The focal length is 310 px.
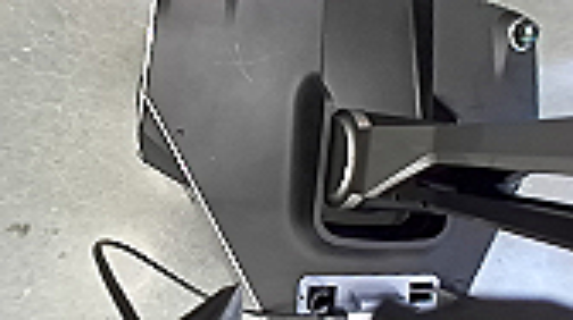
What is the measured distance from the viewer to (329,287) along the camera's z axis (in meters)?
0.41

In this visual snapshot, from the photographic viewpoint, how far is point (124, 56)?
0.65m

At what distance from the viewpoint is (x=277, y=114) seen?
1.346ft

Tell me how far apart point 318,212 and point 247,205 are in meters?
0.09

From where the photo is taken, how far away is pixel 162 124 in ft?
1.23

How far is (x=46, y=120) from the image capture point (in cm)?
62.2

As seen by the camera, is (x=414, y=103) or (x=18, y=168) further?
(x=18, y=168)

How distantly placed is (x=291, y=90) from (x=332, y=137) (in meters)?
0.09

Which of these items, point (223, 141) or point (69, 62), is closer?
point (223, 141)

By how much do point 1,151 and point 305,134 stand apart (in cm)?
61.8

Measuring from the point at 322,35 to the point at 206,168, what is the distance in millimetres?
246

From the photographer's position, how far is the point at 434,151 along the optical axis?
0.25m

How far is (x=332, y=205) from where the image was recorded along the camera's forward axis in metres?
0.37

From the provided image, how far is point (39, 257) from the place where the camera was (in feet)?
2.06

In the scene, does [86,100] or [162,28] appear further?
[86,100]

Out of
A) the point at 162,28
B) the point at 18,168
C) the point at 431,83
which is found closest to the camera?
the point at 162,28

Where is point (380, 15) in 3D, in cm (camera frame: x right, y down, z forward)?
(15.8, -24.5, 52.1)

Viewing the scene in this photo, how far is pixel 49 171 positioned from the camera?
628 mm

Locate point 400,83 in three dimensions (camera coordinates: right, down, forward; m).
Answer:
(0.188, -0.127, 0.509)

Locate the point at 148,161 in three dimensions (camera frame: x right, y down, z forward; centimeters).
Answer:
(-20.4, 0.2, 45.7)

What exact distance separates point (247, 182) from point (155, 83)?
16.5 cm

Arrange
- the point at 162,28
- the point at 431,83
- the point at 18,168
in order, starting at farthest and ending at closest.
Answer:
the point at 18,168 > the point at 431,83 > the point at 162,28

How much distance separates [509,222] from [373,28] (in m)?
0.40
